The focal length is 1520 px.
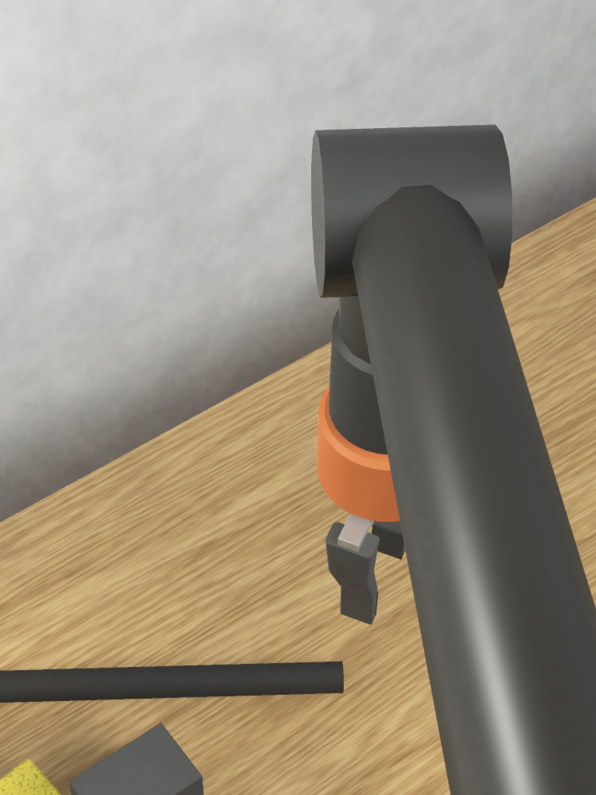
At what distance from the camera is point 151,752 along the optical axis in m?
1.078

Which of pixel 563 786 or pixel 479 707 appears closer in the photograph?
pixel 563 786

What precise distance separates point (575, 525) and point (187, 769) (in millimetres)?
435

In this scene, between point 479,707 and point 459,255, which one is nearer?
point 479,707

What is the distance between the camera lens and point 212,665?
1.202 meters

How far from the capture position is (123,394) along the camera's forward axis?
5.443 ft

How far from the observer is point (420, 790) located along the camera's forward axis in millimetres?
1161

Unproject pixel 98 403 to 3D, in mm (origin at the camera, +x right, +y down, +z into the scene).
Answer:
(-215, 6, 1642)

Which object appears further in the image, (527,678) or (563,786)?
(527,678)

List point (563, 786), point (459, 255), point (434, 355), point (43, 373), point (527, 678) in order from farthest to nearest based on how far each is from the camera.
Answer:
point (43, 373)
point (459, 255)
point (434, 355)
point (527, 678)
point (563, 786)

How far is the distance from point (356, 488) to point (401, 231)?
0.610 ft

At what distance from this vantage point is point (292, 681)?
119.4 centimetres

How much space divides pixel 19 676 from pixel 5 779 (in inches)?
3.53

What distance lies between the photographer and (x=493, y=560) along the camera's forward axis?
1.450 feet

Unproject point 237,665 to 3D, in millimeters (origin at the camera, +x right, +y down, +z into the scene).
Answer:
(-48, 211, 1202)

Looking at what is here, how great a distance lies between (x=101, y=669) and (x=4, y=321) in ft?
1.358

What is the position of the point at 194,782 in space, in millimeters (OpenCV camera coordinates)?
(-72, 269, 1065)

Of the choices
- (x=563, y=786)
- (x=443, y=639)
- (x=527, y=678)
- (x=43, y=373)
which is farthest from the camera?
(x=43, y=373)

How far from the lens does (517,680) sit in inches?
16.09

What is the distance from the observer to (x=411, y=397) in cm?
51.1

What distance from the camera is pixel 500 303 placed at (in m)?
0.560

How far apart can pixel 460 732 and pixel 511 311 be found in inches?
43.61

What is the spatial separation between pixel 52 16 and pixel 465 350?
84.8 cm
